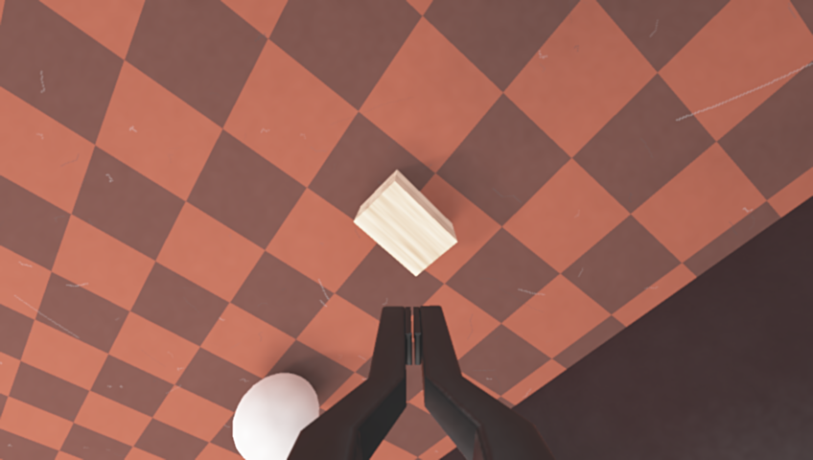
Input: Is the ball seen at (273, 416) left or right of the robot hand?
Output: Left, as far as I can tell.
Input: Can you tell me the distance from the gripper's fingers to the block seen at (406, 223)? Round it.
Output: 0.06 m.
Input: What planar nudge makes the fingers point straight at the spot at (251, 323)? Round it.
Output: Needs 0.11 m to the left and 0.08 m down to point at the spot at (251, 323).
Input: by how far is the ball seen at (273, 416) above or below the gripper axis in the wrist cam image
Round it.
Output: Just 0.11 m down.
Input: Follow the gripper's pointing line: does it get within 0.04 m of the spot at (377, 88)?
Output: no
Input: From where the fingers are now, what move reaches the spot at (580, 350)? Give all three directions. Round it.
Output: About 0.13 m to the right, 0.10 m down and 0.08 m forward.
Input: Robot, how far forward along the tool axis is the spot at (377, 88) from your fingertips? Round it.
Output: I'd say 0.08 m.
